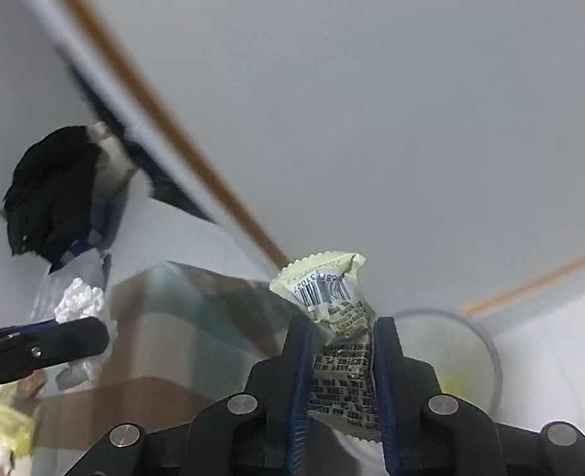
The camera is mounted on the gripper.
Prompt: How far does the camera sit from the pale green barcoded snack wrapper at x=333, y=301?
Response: 12.1 cm

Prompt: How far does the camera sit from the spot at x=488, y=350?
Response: 39.3 cm

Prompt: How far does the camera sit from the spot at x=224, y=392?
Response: 36.9 cm

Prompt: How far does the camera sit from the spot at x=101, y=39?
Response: 21.2 cm

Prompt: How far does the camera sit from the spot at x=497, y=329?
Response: 53.0 cm

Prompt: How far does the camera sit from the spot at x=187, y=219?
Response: 124.3 cm

